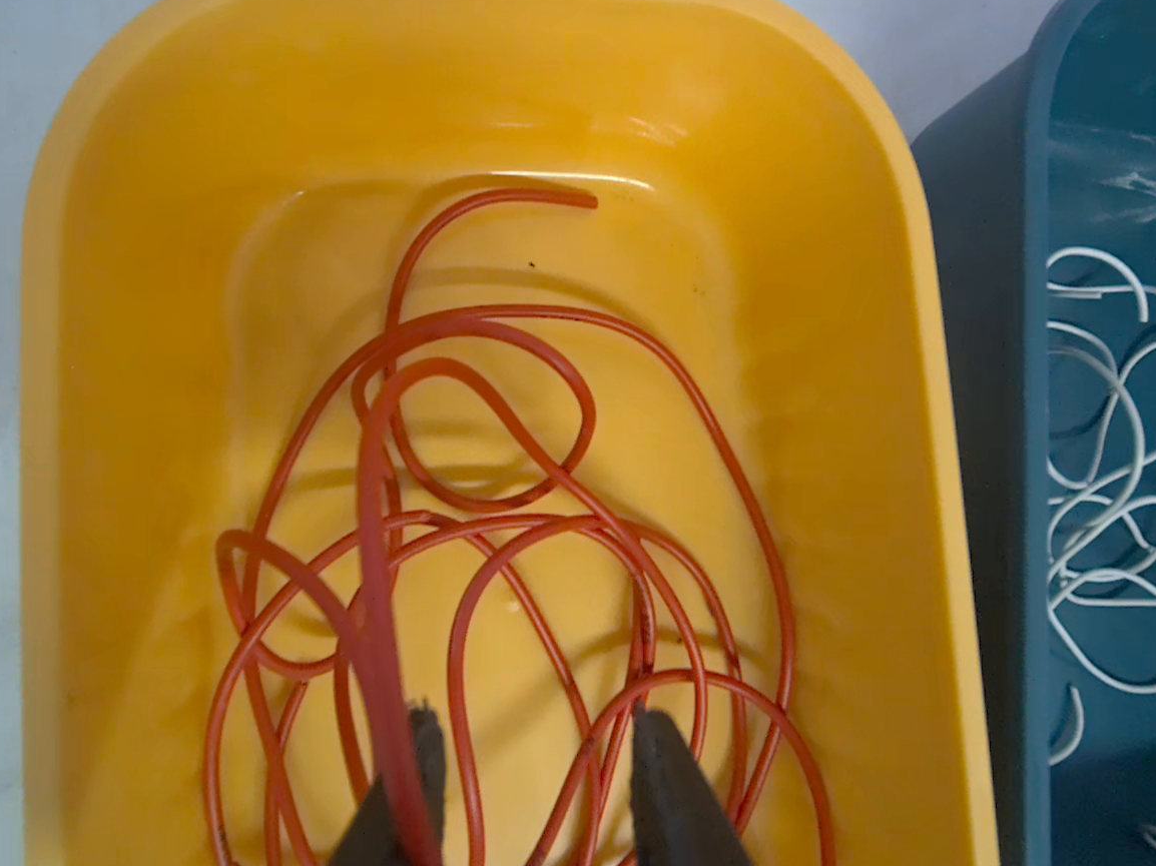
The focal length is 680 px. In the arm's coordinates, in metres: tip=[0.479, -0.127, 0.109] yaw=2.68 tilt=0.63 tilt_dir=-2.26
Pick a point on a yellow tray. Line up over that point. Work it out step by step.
Yellow tray: pixel (295, 108)
Spot straight below the gripper: (488, 629)
Error right in the picture ≈ -0.046 m
Error up in the picture ≈ 0.109 m
Picture right, in the arm's axes = (cos(yaw), sin(yaw)) = (cos(2.68), sin(2.68)) = (-0.895, 0.445)
Picture up, in the arm's axes = (-sin(yaw), cos(yaw)) = (-0.445, -0.895)
Move = error right × picture right + error up × picture up = -0.046 × (-0.895, 0.445) + 0.109 × (-0.445, -0.895) = (-0.007, -0.118) m
Target = tip + move = (0.479, -0.127) + (-0.007, -0.118) = (0.472, -0.245) m
Distance to move = √((-0.007)² + (-0.118)²) = 0.118 m
Lined up already (within 0.02 m)? 0.118 ≥ 0.02, so no
